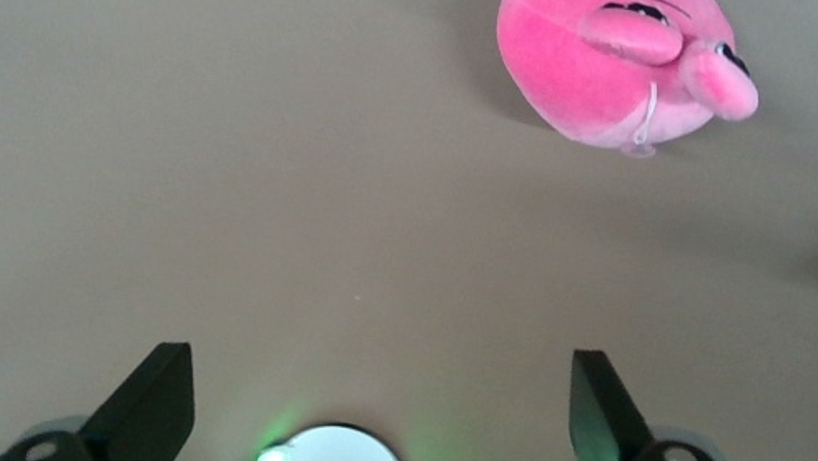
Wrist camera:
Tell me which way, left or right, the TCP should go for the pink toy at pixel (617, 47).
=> right
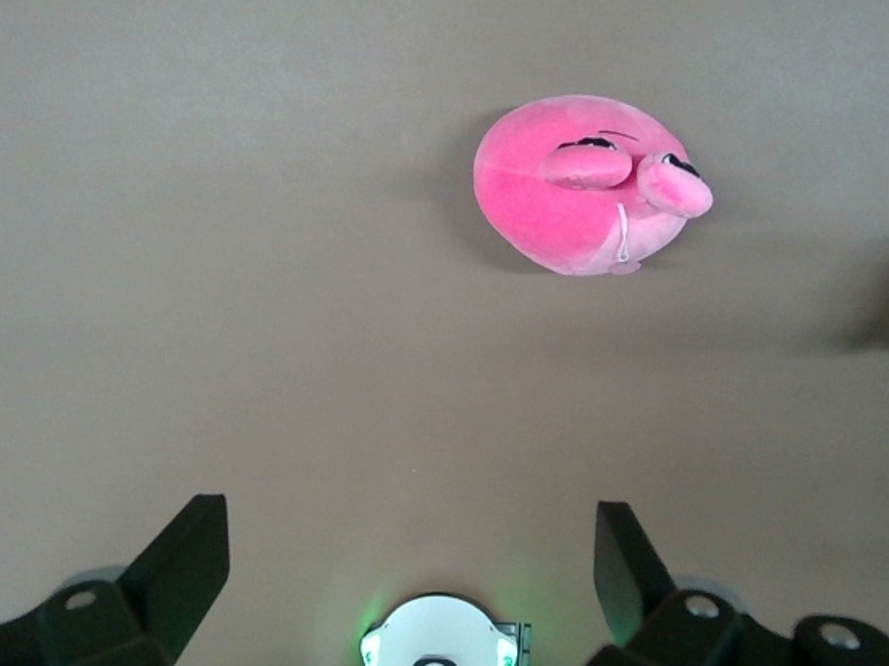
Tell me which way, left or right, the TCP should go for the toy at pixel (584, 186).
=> right
